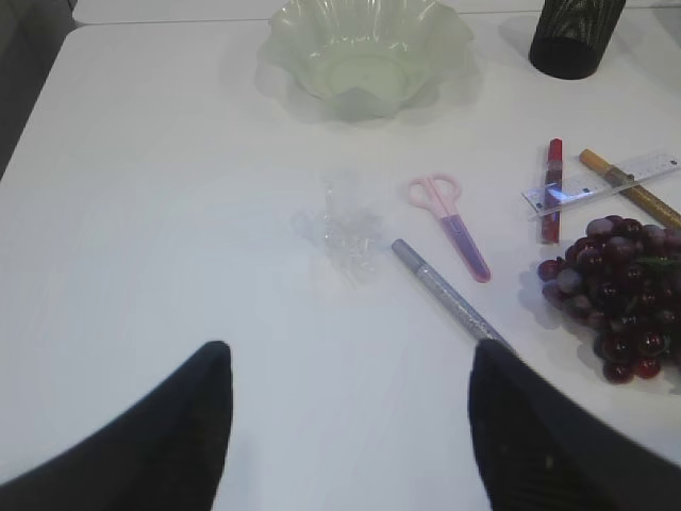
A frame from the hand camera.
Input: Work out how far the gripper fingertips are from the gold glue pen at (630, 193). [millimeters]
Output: 447 millimeters
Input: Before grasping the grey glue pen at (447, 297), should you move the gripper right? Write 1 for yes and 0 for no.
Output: 1
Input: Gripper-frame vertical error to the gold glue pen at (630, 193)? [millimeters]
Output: down 60 millimeters
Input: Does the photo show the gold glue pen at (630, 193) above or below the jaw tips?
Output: above
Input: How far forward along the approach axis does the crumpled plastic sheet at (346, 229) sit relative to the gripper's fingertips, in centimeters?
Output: 32.8 centimeters
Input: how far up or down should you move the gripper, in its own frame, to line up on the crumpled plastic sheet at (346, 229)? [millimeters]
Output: down 84 millimeters
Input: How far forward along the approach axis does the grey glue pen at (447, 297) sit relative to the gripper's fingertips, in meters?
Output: 0.258 meters
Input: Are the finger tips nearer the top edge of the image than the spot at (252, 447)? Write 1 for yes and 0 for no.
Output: 1
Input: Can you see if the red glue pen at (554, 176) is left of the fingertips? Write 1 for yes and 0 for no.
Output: 0
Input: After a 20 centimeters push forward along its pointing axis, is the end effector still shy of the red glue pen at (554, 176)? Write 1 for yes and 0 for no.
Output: 1
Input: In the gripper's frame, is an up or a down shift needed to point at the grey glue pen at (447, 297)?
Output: down
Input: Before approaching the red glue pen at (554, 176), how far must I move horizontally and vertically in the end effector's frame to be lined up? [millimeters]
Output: right 193 millimeters and down 48 millimeters
